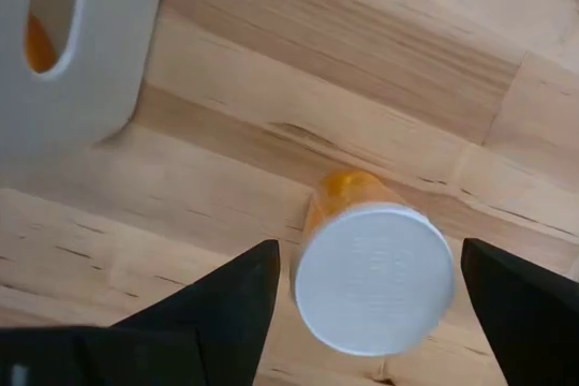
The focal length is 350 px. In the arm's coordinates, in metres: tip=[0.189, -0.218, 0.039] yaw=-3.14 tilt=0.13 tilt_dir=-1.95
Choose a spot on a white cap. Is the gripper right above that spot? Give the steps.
White cap: at (374, 276)
Where the gripper would land: (375, 252)
Error right in the picture ≈ -0.002 m
Error up in the picture ≈ 0.000 m
Picture right, in the arm's axes = (cos(yaw), sin(yaw)) = (cos(-3.14), sin(-3.14)) = (-1.000, -0.002)
Picture up, in the arm's axes = (-sin(yaw), cos(yaw)) = (0.002, -1.000)
Move = error right × picture right + error up × picture up = -0.002 × (-1.000, -0.002) + 0.000 × (0.002, -1.000) = (0.002, 0.000) m
New position = tip + move = (0.189, -0.218) + (0.002, 0.000) = (0.191, -0.218) m
Length of the move = √(0.002² + 0.000²) = 0.002 m
Lined up (within 0.02 m)? 0.002 < 0.02, so yes
